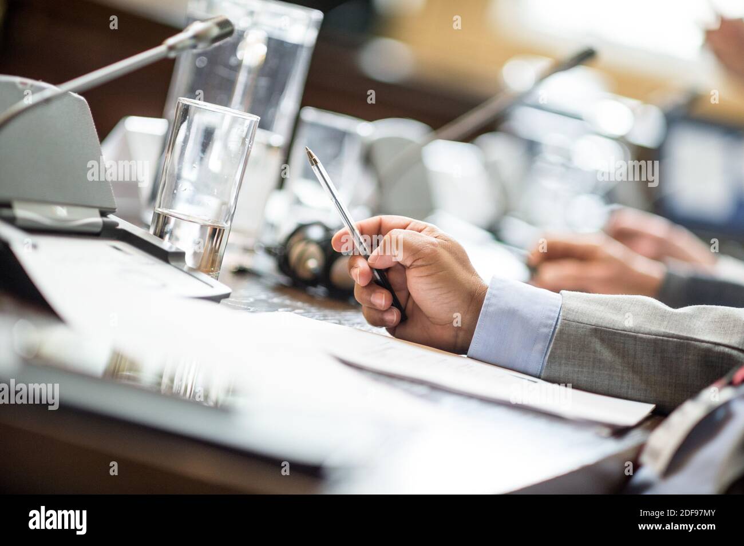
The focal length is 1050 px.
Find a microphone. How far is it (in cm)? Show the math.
Pixel: (479, 116)
Opposite edges: (378, 174), (594, 49)
Apparent span = √((594 - 378)² + (174 - 49)²) = 250 px
Physical span ≈ 28.9 cm
Distance = focal length × physical span / apparent span = 1050 × 28.9 / 250 = 121.4 cm
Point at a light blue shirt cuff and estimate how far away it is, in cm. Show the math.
Pixel: (515, 326)
Opposite edges: (501, 365), (530, 285)
Apparent span = √((530 - 501)² + (365 - 285)²) = 85 px
Physical span ≈ 6.2 cm
Distance = focal length × physical span / apparent span = 1050 × 6.2 / 85 = 76.6 cm
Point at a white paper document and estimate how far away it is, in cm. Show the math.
Pixel: (463, 373)
Opposite edges: (263, 322), (647, 414)
Apparent span = √((647 - 263)² + (414 - 322)²) = 395 px
Physical span ≈ 25.5 cm
Distance = focal length × physical span / apparent span = 1050 × 25.5 / 395 = 67.8 cm
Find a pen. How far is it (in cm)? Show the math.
Pixel: (351, 228)
Opposite edges: (305, 146), (404, 319)
Apparent span = √((404 - 305)² + (319 - 146)²) = 199 px
Physical span ≈ 14.4 cm
Distance = focal length × physical span / apparent span = 1050 × 14.4 / 199 = 76.0 cm
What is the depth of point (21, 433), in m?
0.50
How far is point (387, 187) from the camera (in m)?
1.39
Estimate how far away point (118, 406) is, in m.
0.51
